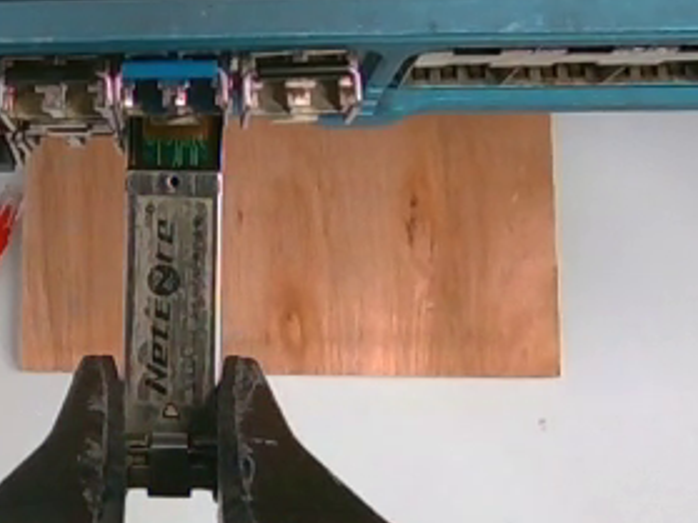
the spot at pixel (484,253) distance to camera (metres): 0.408
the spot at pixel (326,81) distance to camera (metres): 0.117
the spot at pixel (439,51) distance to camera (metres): 0.128
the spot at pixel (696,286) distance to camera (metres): 0.432
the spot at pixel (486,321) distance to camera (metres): 0.406
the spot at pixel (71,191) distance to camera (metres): 0.399
